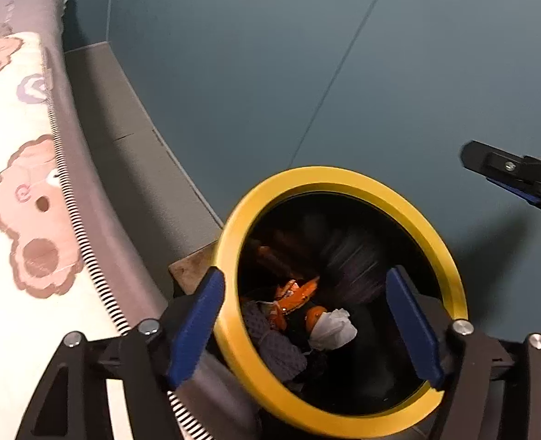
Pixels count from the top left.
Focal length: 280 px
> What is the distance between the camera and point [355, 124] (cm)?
37.9
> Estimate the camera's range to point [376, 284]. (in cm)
37.0
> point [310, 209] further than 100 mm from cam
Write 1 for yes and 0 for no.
1
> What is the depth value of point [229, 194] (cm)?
74.0
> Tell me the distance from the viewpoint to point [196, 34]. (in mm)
566
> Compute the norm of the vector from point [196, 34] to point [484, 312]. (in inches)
32.4
